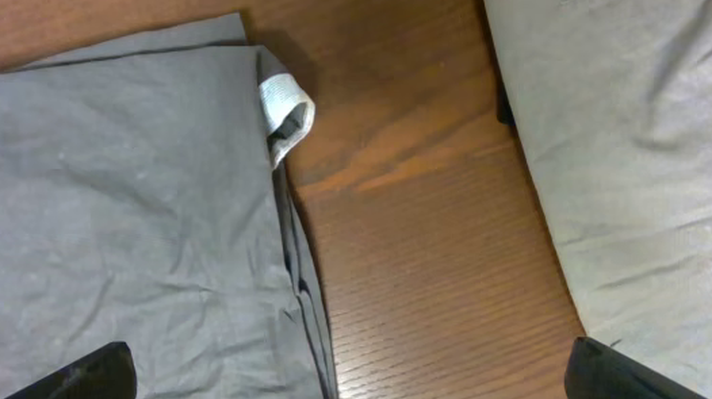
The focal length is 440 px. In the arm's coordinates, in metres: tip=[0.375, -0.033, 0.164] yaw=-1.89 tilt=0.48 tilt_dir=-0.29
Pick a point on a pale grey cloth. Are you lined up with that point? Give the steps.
Pale grey cloth: pixel (640, 54)
Spot straight below the gripper: (351, 287)
Error right in the image: about 0.151 m
Error up in the image: about 0.128 m
Image right, in the arm's axes = (cos(yaw), sin(yaw)) = (cos(-1.89), sin(-1.89)) = (-0.314, -0.949)
Image up, in the arm's axes = (-sin(yaw), cos(yaw)) = (0.949, -0.314)
Move = error right * image right + error up * image up = 0.151 * (-0.314, -0.949) + 0.128 * (0.949, -0.314) = (0.074, -0.183) m
Goal = tip + move = (0.375, -0.033) + (0.074, -0.183) = (0.449, -0.216) m
Distance to move = sqrt(0.074^2 + (-0.183)^2) = 0.197 m
Lined up (within 0.02 m)? 0.197 >= 0.02, so no
